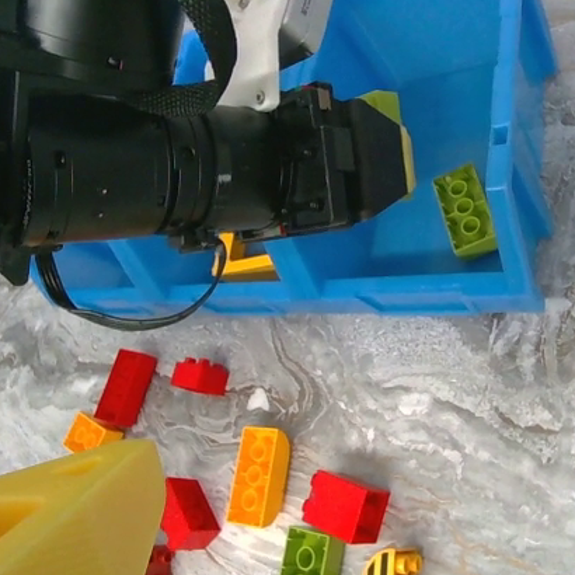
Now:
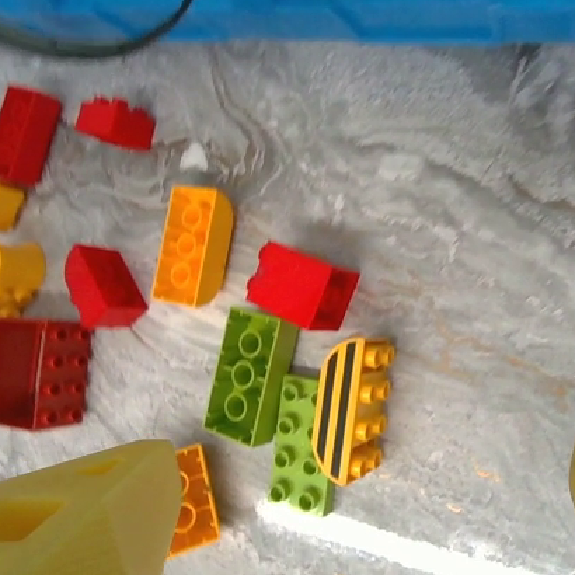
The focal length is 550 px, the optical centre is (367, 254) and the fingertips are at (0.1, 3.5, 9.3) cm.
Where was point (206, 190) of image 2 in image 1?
[269, 428]
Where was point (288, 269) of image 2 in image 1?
[334, 492]
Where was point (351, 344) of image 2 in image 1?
[384, 554]
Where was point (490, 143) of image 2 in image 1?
[478, 383]
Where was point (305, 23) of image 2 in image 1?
[339, 304]
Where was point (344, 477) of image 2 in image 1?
out of view
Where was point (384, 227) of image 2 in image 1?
[406, 453]
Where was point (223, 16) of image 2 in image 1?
[284, 303]
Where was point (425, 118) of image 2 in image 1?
[430, 365]
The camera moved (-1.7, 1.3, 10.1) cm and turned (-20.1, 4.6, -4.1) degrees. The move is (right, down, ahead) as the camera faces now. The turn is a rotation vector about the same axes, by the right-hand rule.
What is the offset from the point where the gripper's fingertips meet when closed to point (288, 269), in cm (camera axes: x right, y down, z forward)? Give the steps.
Match in image 1: (334, 492)
Lens distortion: small, but the parallax is too slight for a reliable depth
Depth ≈ 25.6 cm
Right of the camera = (x − centre x) × depth ÷ focal length = (288 − 367) × 25.6 ÷ 550 = -3.7 cm
Down from the camera = (y − centre y) × depth ÷ focal length = (269 − 254) × 25.6 ÷ 550 = 0.7 cm
From the fingertips = (right, down, depth) − fingertips = (-3.7, 0.7, 25.6) − (0.1, 3.5, 9.3) = (-3.8, -2.8, 16.3) cm
Between the fingers? no
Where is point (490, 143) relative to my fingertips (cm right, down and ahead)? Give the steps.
Match in image 1: (478, 383)
Lens distortion: small
Corrected for the turn = (478, 383) rotated by (20.1, -4.6, 4.1) degrees = (428, 193)
Disparity in x = 428 − 490 = -62 px
Pixels from centre = 428 − 367 = 61 px
Depth = (focal length × move right − pixels from centre × move ahead) ÷ disparity = (550 × (-1.7) − 61 × 10.1) ÷ (-62) = (-935 − 616.1) ÷ (-62) = -1551.1 ÷ (-62) = 25.0 cm
Right of the camera = (x − centre x) × depth ÷ focal length = (490 − 367) × 25.0 ÷ 550 = 5.6 cm
Down from the camera = (y − centre y) × depth ÷ focal length = (143 − 254) × 25.0 ÷ 550 = -5.0 cm
From the fingertips = (right, down, depth) − fingertips = (5.6, -5.0, 25.0) − (0.1, 3.5, 9.3) = (5.5, -8.5, 15.7) cm
Between the fingers? no
